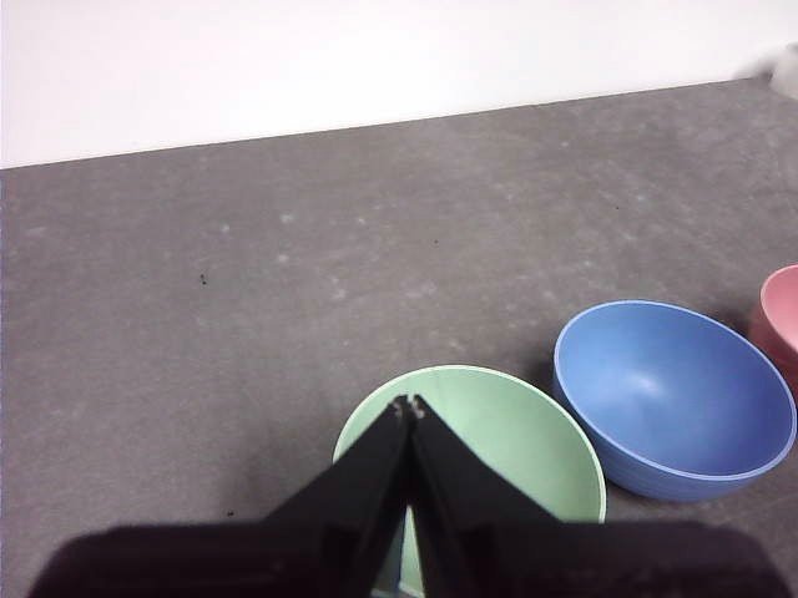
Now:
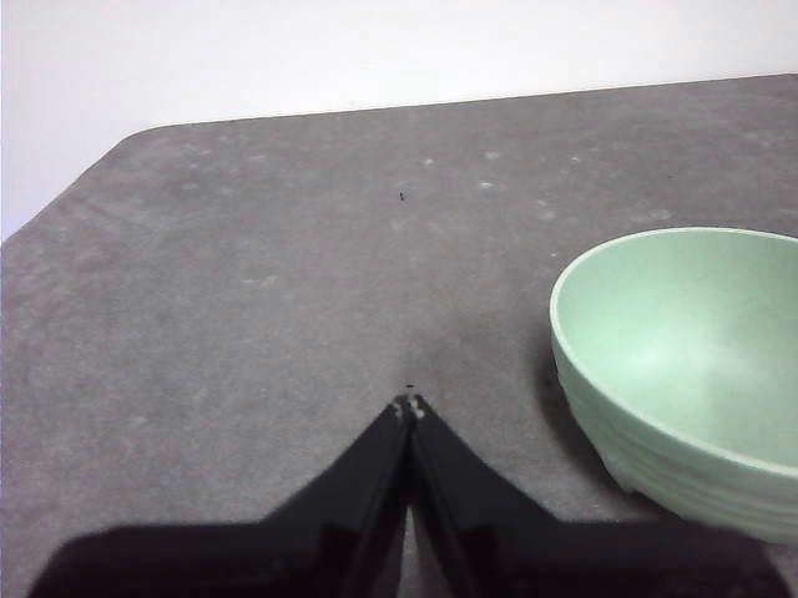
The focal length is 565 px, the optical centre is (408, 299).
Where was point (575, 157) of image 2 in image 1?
[361, 218]
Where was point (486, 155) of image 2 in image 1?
[281, 217]
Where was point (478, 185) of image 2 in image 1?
[276, 258]
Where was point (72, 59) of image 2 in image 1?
out of view
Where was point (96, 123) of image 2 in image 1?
out of view
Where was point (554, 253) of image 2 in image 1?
[345, 341]
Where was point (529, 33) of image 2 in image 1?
[309, 75]
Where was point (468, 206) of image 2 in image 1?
[268, 288]
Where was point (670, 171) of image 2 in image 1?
[436, 233]
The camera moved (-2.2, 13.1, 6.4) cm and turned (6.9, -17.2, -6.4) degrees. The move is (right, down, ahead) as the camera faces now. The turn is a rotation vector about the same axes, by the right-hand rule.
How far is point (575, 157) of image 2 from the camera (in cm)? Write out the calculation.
In image 1: (361, 218)
Lens distortion: small
Without the rotation = (361, 218) rotated by (-6.9, 17.2, 6.4) degrees = (538, 291)
Shift in y = 291 - 157 = 134 px
Pixels from centre = 291 - 299 = -8 px
Depth = (focal length * move down - pixels from centre * move ahead) / shift = (565 * 13.1 - (-8) * 6.4) / 134 = (7401.5 - (-51.2)) / 134 = 7452.7 / 134 = 55.6 cm
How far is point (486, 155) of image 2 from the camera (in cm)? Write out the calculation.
In image 1: (281, 217)
Lens distortion: small
Without the rotation = (281, 217) rotated by (-6.9, 17.2, 6.4) degrees = (459, 283)
Shift in y = 283 - 155 = 128 px
Pixels from centre = 283 - 299 = -16 px
Depth = (focal length * move down - pixels from centre * move ahead) / shift = (565 * 13.1 - (-16) * 6.4) / 128 = (7401.5 - (-102.4)) / 128 = 7503.9 / 128 = 58.6 cm
